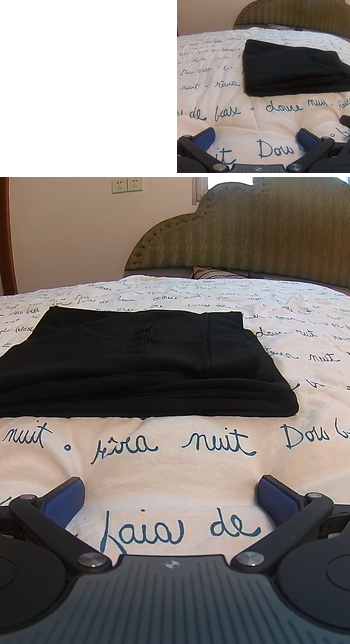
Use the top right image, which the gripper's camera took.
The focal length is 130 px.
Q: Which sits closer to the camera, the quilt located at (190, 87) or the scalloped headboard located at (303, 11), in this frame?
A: quilt
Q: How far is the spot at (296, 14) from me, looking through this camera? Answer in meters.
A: 1.400
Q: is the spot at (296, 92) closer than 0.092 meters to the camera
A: No.
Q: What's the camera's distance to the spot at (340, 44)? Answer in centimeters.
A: 60.9
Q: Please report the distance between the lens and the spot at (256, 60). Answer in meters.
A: 0.266
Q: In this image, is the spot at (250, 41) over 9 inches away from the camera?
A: Yes.
